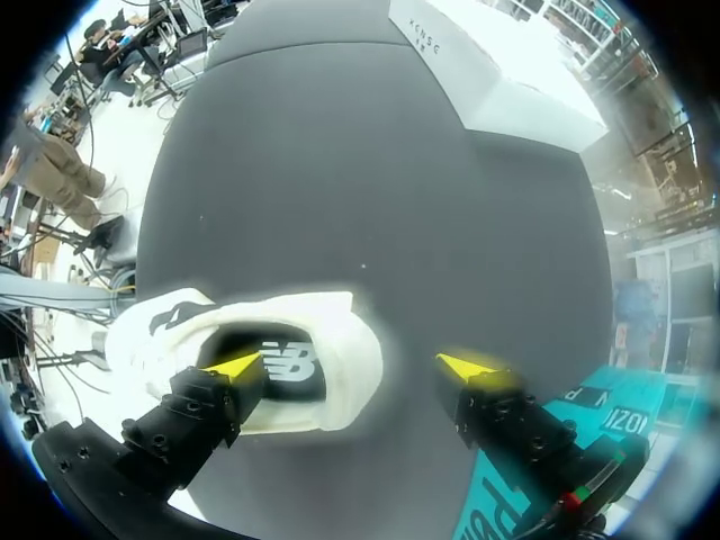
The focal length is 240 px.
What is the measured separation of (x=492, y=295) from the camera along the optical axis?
208mm

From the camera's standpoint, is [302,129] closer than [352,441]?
No

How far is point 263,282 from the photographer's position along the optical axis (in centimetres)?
20.4

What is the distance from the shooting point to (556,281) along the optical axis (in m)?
0.21

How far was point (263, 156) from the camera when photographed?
21.9cm

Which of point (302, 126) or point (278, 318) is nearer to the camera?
point (278, 318)

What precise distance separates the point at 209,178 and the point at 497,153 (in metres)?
0.34

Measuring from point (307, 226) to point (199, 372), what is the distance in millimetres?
164

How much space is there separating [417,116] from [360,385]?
27.9cm

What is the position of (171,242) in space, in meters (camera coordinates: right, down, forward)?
(-0.201, -0.034, 0.206)

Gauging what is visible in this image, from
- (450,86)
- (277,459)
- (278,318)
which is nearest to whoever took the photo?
(278,318)

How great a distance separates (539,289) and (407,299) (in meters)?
0.17

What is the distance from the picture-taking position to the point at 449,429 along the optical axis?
0.627 ft

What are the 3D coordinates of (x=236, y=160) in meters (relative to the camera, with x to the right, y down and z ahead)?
(-0.128, -0.124, 0.218)

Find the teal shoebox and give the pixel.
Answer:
(497,503)

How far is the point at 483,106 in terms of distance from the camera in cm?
19.7

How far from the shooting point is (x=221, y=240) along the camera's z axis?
0.681ft

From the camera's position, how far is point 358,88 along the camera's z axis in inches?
9.19
